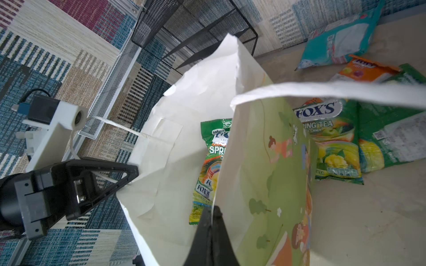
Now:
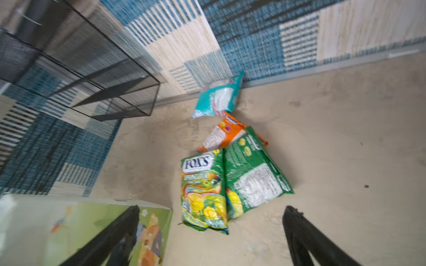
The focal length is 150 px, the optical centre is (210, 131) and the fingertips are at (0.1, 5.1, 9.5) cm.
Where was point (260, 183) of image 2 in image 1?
[424, 133]
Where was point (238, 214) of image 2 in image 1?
[375, 167]
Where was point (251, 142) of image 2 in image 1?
[410, 82]
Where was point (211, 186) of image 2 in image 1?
[339, 133]
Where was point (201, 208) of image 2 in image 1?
[321, 156]
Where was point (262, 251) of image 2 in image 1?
[412, 211]
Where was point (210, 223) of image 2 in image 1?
[334, 171]
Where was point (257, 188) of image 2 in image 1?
[417, 139]
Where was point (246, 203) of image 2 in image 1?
[392, 156]
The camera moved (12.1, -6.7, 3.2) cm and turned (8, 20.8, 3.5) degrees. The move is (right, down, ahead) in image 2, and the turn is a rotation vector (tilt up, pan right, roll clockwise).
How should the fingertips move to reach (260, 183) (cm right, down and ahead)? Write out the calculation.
Same point in image 1: (424, 133)
Lens distortion: small
With the camera's turn undone = (424, 133) rotated by (-8, -20.8, -3.5) degrees = (313, 143)
Shift in x = 313 - 260 = 53 px
Pixels from centre = 313 - 210 = 103 px
Depth = (focal length · move right - pixels from centre · move ahead) / shift = (150 · 12.1 - 103 · 3.2) / 53 = (1815 - 329.6) / 53 = 1485.4 / 53 = 28.0 cm
Right of the camera ≈ 9.4 cm
Down from the camera ≈ 9.1 cm
Offset = (right, down, depth) - fingertips = (9.4, 9.1, 28.0) - (0.1, 5.1, 9.5) = (9.3, 4.0, 18.5) cm
Between the fingers? no
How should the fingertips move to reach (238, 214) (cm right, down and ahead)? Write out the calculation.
Same point in image 1: (375, 167)
Lens distortion: small
With the camera's turn undone = (375, 167) rotated by (-8, -20.8, -3.5) degrees = (291, 171)
Shift in x = 291 - 238 = 53 px
Pixels from centre = 291 - 210 = 81 px
Depth = (focal length · move right - pixels from centre · move ahead) / shift = (150 · 12.1 - 81 · 3.2) / 53 = (1815 - 259.2) / 53 = 1555.8 / 53 = 29.4 cm
Right of the camera ≈ 5.5 cm
Down from the camera ≈ 15.1 cm
Offset = (right, down, depth) - fingertips = (5.5, 15.1, 29.4) - (0.1, 5.1, 9.5) = (5.4, 10.0, 19.9) cm
Between the fingers? no
